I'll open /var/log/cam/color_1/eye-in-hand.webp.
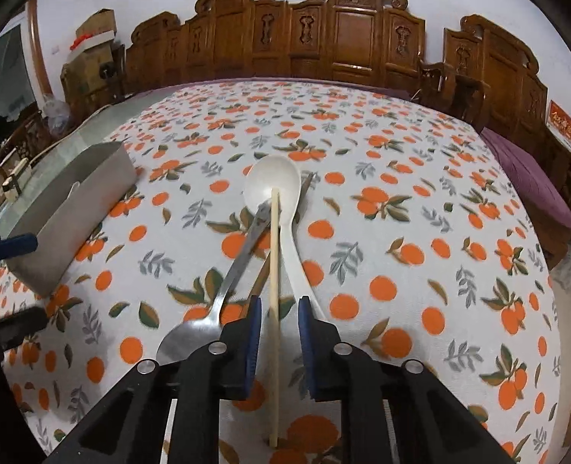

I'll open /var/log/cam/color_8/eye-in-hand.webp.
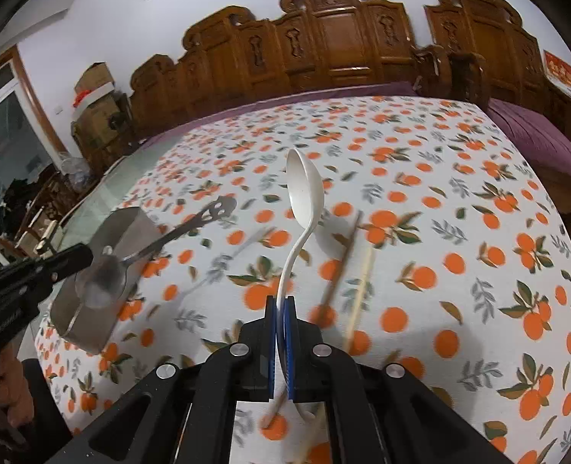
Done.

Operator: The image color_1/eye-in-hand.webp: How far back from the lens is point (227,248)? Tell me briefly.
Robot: Approximately 17.8 centimetres.
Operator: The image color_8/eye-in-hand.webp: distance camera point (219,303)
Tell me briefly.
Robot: 20.0 centimetres.
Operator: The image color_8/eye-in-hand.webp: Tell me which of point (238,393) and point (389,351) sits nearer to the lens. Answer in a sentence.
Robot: The closer one is point (238,393).
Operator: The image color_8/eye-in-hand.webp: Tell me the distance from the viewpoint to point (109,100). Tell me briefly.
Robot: Roughly 138.2 centimetres from the viewpoint.
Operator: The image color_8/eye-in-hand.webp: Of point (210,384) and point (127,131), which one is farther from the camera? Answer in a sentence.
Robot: Point (127,131) is farther.
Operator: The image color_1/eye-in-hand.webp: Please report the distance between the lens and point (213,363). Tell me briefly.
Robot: Estimated at 6.7 centimetres.
